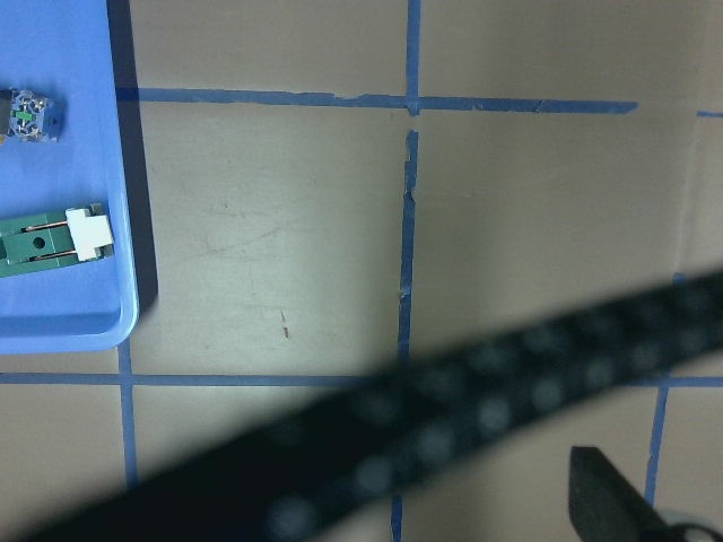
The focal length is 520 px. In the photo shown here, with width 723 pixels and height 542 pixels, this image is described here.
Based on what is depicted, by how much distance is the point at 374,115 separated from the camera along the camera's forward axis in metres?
0.421

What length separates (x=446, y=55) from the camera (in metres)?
0.414

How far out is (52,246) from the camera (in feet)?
1.265

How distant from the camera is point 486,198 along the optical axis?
1.435ft

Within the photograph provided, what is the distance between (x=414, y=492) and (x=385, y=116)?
0.337m

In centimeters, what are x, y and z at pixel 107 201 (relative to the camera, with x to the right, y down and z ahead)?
(-20.7, -5.8, 42.3)

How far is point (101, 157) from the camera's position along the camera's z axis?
417 millimetres

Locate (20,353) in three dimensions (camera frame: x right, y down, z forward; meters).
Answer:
(-0.294, 0.069, 0.447)

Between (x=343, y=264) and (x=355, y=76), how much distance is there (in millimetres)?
152

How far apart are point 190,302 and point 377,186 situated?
0.186m

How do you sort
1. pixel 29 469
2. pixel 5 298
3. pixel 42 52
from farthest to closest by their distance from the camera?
pixel 29 469 > pixel 5 298 > pixel 42 52

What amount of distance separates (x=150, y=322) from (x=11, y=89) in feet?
0.669

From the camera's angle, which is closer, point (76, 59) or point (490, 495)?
point (76, 59)

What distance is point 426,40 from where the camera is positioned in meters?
0.412

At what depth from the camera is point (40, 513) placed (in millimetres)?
476

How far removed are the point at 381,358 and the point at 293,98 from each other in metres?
0.230

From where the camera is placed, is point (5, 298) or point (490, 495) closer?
point (5, 298)

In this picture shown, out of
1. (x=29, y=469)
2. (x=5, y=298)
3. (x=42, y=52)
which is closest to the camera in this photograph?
(x=42, y=52)

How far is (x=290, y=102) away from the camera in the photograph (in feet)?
1.366

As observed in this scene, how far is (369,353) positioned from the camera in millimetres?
460

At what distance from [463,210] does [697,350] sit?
25.2cm

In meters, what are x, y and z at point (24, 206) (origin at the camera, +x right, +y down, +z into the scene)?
(-0.275, -0.054, 0.423)

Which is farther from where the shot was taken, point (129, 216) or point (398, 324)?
point (398, 324)
